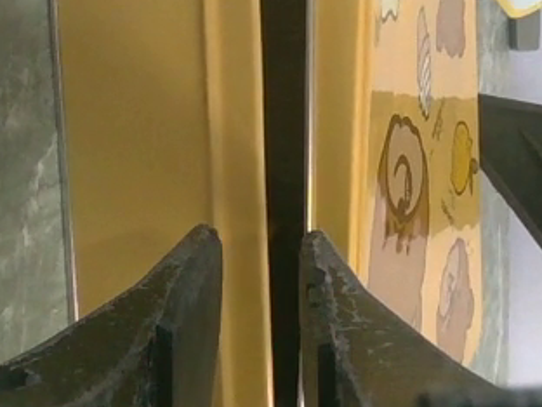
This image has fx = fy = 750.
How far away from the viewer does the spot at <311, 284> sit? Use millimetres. 111 millimetres
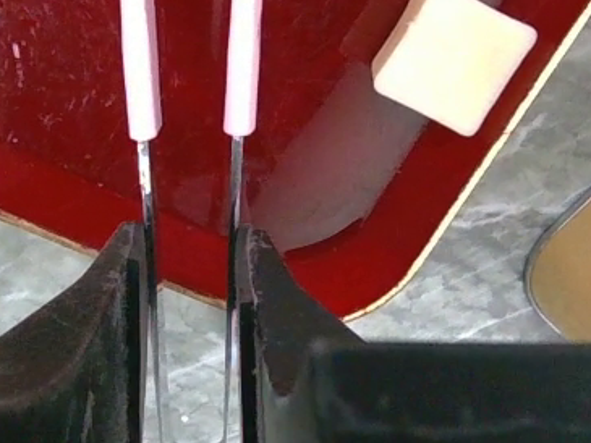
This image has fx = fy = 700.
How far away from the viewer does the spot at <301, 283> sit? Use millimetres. 187 millimetres
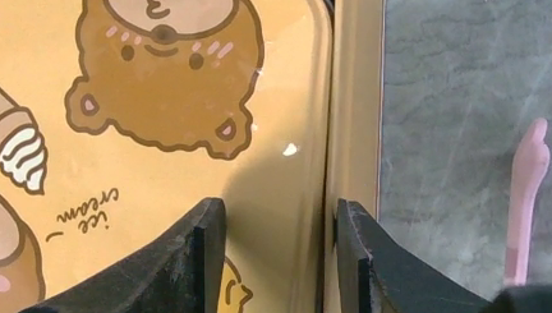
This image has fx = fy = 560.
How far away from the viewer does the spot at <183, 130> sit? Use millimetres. 154 millimetres
